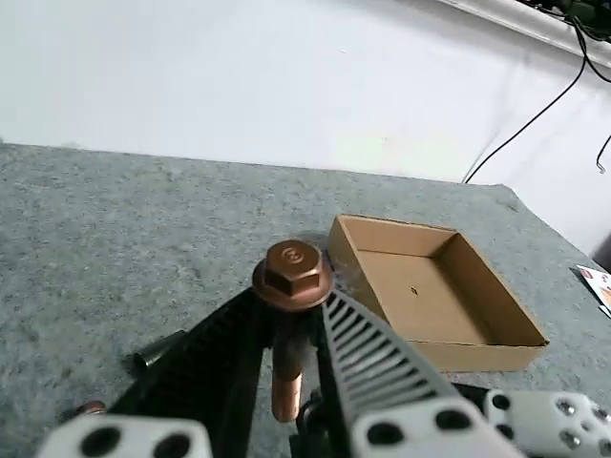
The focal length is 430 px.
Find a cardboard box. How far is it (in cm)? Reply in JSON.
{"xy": [418, 276], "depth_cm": 44.2}
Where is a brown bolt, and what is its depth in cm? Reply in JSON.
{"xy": [293, 279], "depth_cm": 10.6}
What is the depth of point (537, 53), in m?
0.618
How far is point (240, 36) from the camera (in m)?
0.437
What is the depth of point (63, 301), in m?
0.286
